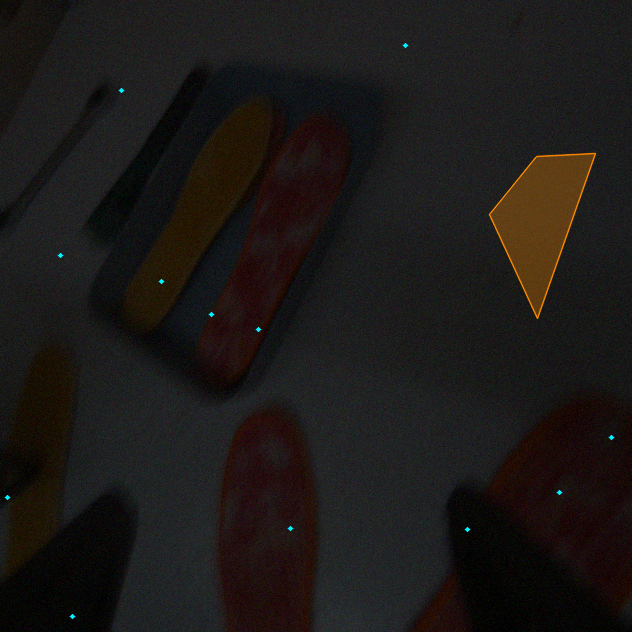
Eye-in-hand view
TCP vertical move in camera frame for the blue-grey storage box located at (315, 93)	up
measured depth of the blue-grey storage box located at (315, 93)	0.328 m
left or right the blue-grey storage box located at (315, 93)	right
